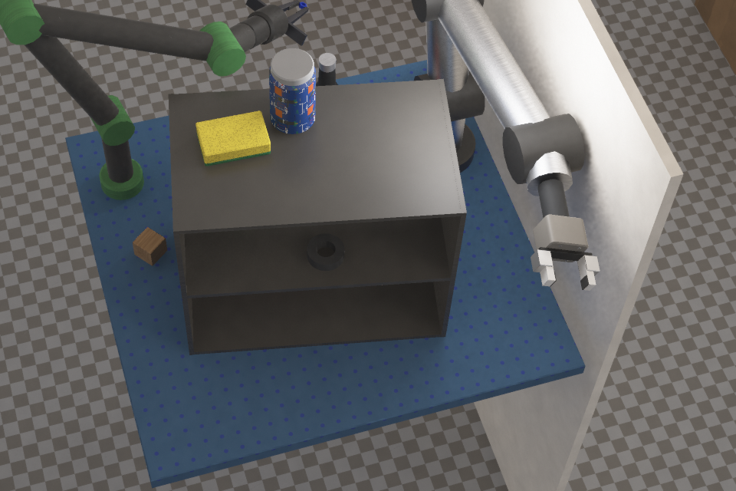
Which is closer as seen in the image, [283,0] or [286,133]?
[286,133]

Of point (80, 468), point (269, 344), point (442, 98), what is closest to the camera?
point (442, 98)

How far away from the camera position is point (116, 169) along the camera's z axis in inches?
102.53

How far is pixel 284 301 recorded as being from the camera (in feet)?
8.337

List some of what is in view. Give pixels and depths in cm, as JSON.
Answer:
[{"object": "sponge", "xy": [233, 138], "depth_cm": 223.0}, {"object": "jar", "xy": [292, 90], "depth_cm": 218.0}]

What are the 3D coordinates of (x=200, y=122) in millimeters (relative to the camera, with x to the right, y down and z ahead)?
(-264, -194, 2245)

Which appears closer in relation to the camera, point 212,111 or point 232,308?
point 212,111

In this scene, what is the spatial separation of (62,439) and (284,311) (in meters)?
1.052

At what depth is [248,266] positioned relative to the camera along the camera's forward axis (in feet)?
7.733

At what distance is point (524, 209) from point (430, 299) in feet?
0.974

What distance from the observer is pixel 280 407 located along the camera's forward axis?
2.434m

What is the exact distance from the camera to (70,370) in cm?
344.9

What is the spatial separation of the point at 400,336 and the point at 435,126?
41.5 cm

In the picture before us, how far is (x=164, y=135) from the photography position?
2.747 metres

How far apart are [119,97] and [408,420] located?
124.7cm

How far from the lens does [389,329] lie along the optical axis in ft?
8.262

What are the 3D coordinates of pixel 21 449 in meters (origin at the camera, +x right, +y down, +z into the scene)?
(-0.810, 0.477, 3.329)

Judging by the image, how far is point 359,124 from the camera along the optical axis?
7.521ft
